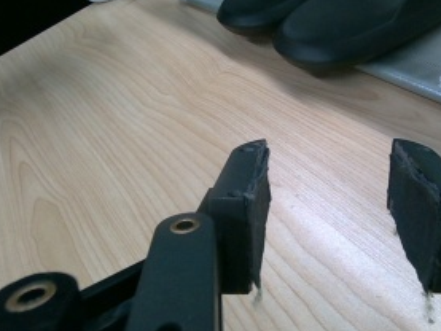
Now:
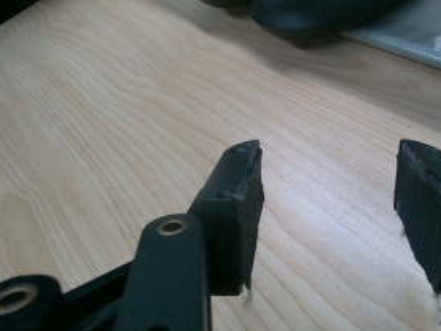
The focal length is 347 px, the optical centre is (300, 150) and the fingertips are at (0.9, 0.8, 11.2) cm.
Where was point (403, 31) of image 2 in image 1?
[412, 68]
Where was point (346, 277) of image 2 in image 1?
[355, 290]
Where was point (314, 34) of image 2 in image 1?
[331, 66]
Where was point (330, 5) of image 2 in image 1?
[347, 42]
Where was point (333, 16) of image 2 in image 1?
[349, 52]
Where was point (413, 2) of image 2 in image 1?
[422, 42]
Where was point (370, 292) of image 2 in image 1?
[376, 303]
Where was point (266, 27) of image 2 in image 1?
[287, 58]
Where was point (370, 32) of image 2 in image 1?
[382, 67]
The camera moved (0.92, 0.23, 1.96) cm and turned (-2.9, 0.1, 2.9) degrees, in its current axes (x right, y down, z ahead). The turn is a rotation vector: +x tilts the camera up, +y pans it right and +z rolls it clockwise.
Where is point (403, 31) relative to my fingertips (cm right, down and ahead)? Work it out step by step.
Same point in image 1: (412, 68)
Lens distortion: small, but there's too little parallax to triangulate reliably
Depth ≈ 22.3 cm
Right of the camera = (x - centre x) · depth / focal length = (403 - 300) · 22.3 / 347 = 6.6 cm
Down from the camera = (y - centre y) · depth / focal length = (31 - 150) · 22.3 / 347 = -7.6 cm
Offset = (right, down, depth) - fingertips = (6.6, -7.6, 22.3) - (0.9, 0.8, 11.2) = (5.7, -8.4, 11.1) cm
If I closed now, would that point be between the fingertips? no
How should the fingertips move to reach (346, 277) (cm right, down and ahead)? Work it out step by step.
Same point in image 1: (355, 290)
Lens distortion: small
With the camera's turn undone = (355, 290) rotated by (2.9, -0.1, -2.9) degrees = (360, 267)
Disparity in x = 360 - 346 = 14 px
Pixels from centre = 360 - 300 = 60 px
Depth = (focal length · move right - pixels from centre · move ahead) / disparity = (347 · 0.92 - 60 · 1.96) / 14 = (319.24 - 117.6) / 14 = 201.64 / 14 = 14.4 cm
Right of the camera = (x - centre x) · depth / focal length = (346 - 300) · 14.4 / 347 = 1.9 cm
Down from the camera = (y - centre y) · depth / focal length = (277 - 150) · 14.4 / 347 = 5.3 cm
Offset = (right, down, depth) - fingertips = (1.9, 5.3, 14.4) - (0.9, 0.8, 11.2) = (1.0, 4.5, 3.2) cm
If I closed now, would that point be between the fingertips? no
